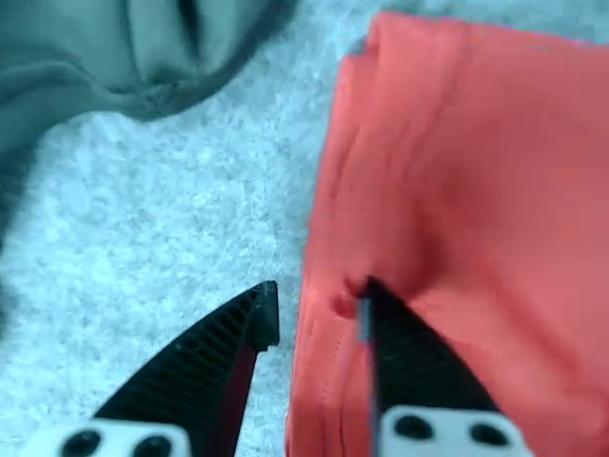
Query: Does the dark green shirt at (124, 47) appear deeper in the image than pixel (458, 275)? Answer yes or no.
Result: No.
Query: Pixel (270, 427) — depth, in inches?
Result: 7.0 inches.
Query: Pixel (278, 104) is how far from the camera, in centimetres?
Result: 10.9 centimetres.
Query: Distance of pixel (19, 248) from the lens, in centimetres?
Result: 13.3 centimetres.
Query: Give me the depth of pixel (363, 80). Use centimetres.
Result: 9.7 centimetres.
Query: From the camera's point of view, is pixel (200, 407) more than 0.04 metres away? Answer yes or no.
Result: Yes.
